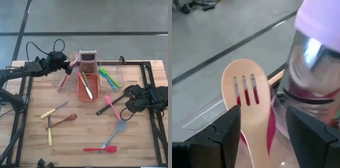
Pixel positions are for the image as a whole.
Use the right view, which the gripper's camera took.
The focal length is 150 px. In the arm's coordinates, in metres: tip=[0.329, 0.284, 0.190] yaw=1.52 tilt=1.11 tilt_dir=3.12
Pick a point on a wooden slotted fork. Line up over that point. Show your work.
Wooden slotted fork: at (245, 91)
Going straight down, the gripper lands at: (263, 155)
Error right in the image ≈ -0.021 m
Error up in the image ≈ 0.069 m
Image right, in the arm's axes = (cos(yaw), sin(yaw)) = (cos(1.52), sin(1.52)) = (0.051, 0.999)
Image up, in the arm's axes = (-sin(yaw), cos(yaw)) = (-0.999, 0.051)
Move = error right × image right + error up × image up = -0.021 × (0.051, 0.999) + 0.069 × (-0.999, 0.051) = (-0.070, -0.017) m
New position = tip + move = (0.329, 0.284) + (-0.070, -0.017) = (0.259, 0.267) m
Length of the move = √((-0.070)² + (-0.017)²) = 0.072 m
Lined up already (within 0.02 m)? 0.072 ≥ 0.02, so no
